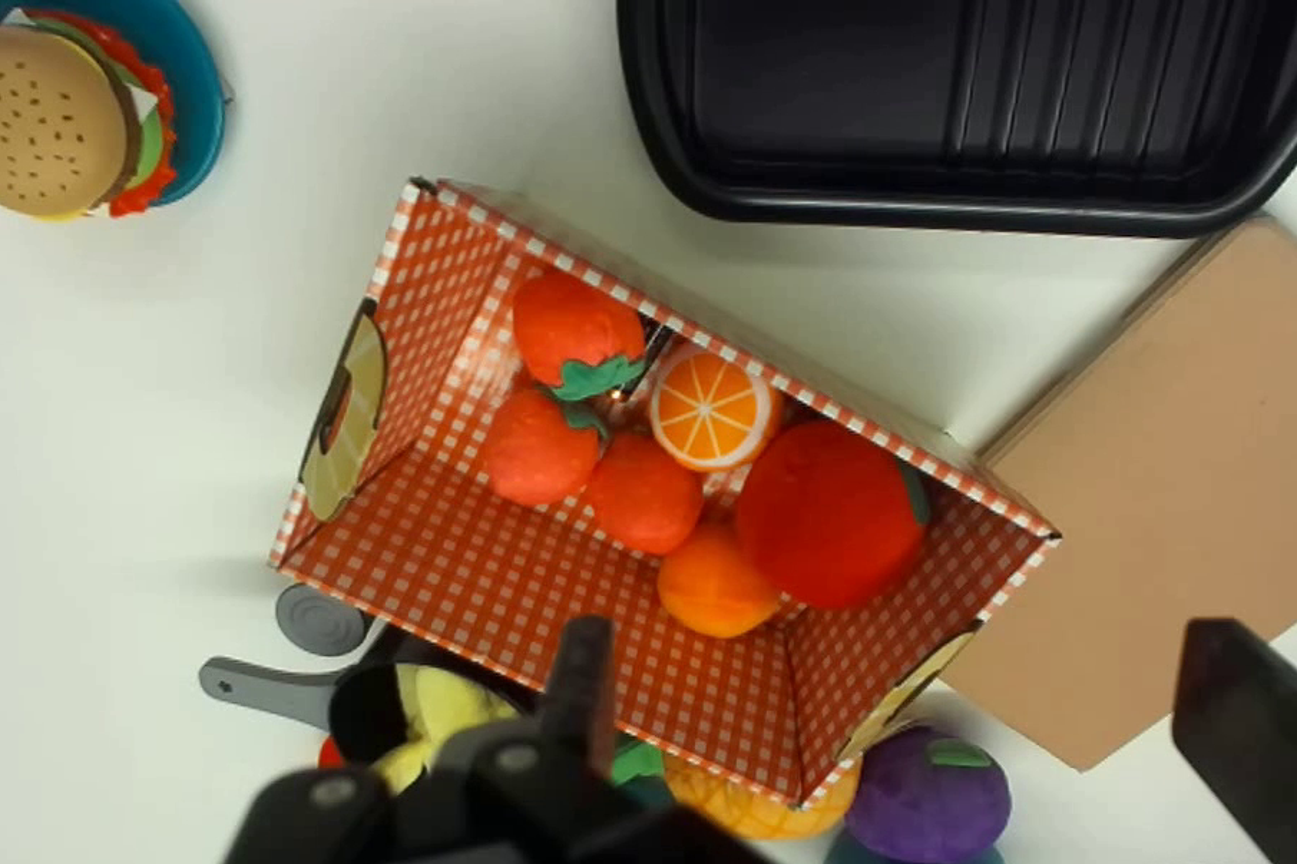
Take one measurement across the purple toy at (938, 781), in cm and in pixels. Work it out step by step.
Actual size: about 6.7 cm
Edge pixels: (913, 862), (952, 736)
Apparent size = sqrt((952 - 913)^2 + (862 - 736)^2) = 132 px
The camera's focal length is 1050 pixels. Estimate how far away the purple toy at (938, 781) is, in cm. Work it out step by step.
Distance from the camera = focal length * actual size / apparent size = 1050 * 6.7 / 132 = 53.3 cm
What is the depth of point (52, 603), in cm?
58.6
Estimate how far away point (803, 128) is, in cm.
41.8
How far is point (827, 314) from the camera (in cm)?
45.9
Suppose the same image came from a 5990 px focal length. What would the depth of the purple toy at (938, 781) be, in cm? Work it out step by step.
Distance from the camera = focal length * actual size / apparent size = 5990 * 6.7 / 132 = 304.0 cm
